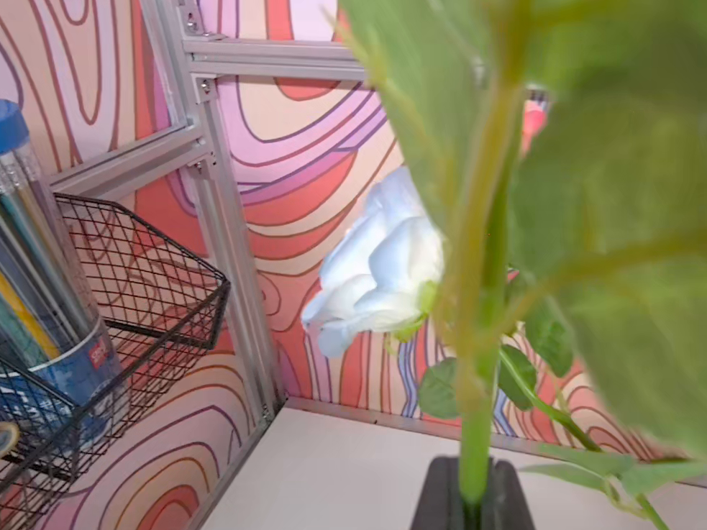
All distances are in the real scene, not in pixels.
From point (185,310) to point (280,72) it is 28.9 cm.
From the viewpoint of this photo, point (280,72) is 50.5 cm away.
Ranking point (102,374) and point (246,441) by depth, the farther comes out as point (246,441).
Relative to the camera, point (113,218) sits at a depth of 53.3 cm.
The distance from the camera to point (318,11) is 48.6 cm.
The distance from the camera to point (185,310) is 63.6 cm.
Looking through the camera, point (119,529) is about 60.0 cm away.
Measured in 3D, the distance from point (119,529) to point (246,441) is 19.3 cm.
